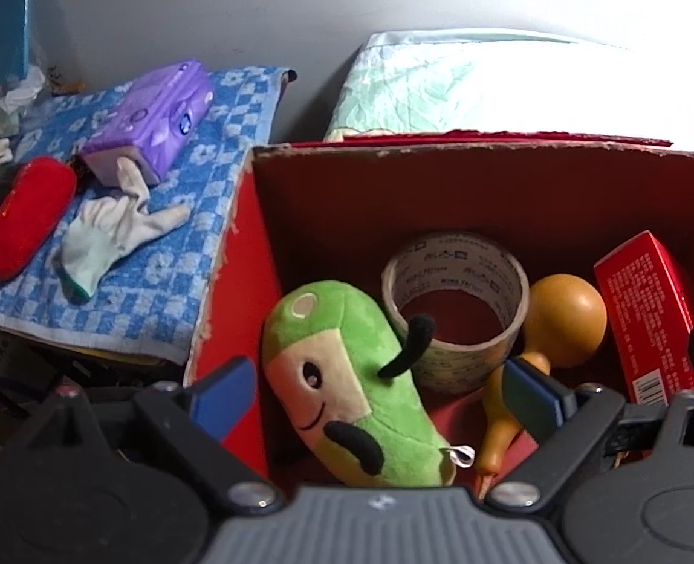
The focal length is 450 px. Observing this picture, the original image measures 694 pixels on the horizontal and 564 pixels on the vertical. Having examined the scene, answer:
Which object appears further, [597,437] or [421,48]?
[421,48]

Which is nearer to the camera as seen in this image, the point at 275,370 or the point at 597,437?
the point at 597,437

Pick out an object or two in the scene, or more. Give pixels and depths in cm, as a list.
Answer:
- red pouch [27, 225]: 39.5 cm
- white glove [116, 233]: 39.0 cm
- blue checked towel [164, 288]: 37.7 cm
- purple tissue pack [155, 118]: 43.3 cm
- red box [494, 191]: 24.3 cm
- green plush [355, 384]: 21.2 cm

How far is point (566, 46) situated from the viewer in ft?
1.608

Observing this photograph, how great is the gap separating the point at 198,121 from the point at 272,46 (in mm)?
217

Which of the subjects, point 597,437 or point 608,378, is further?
point 608,378

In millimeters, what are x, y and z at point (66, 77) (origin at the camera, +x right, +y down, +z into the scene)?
(-566, -387, 695)

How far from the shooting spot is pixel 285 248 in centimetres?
28.4

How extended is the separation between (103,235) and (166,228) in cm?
6.5

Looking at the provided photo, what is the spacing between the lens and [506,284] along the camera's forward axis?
0.270 m

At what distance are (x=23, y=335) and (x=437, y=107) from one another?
19.92 inches

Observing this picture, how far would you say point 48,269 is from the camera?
0.404 meters

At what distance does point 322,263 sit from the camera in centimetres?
30.4

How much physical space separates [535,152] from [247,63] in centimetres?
58.3

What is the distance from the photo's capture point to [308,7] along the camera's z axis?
566 millimetres

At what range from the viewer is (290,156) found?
9.04 inches

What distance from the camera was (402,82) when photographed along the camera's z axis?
0.488m

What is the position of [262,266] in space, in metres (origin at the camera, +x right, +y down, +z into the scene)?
(-0.048, -0.008, 0.250)
